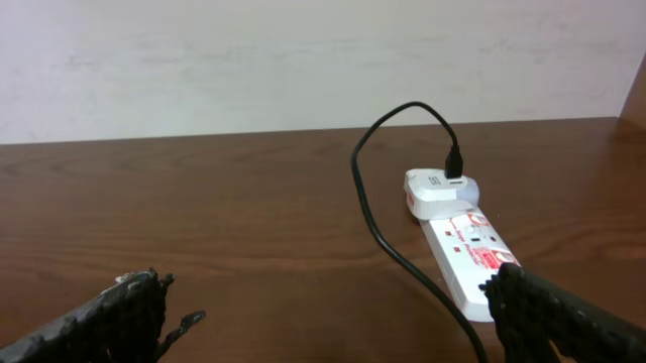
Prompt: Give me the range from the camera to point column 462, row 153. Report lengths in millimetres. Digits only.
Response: 506

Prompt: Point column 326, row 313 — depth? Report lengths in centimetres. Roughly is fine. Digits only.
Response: 27

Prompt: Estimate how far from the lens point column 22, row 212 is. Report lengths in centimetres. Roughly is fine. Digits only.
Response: 43

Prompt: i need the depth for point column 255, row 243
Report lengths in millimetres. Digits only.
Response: 353

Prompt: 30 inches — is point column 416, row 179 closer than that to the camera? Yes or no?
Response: yes

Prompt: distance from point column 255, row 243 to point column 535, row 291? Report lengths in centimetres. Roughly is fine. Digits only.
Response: 30

